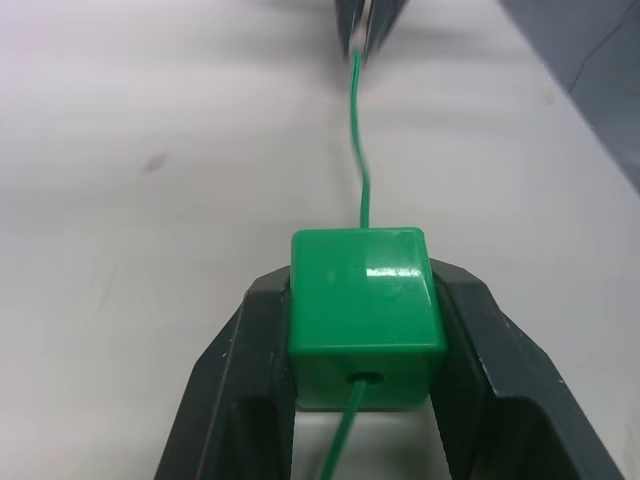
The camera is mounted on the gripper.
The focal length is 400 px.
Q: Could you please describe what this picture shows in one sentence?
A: A green block with a green string running through it is held between two dark gripper fingers above a pale surface, with another dark object gripping the string farther away.
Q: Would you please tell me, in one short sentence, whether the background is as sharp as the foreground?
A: No, the background looks blurrier than the foreground.
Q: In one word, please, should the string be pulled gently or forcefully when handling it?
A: Gently
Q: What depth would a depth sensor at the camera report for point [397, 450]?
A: 8.3 cm
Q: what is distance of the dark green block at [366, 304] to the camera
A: 7.4 cm
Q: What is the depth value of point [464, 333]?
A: 6.4 cm
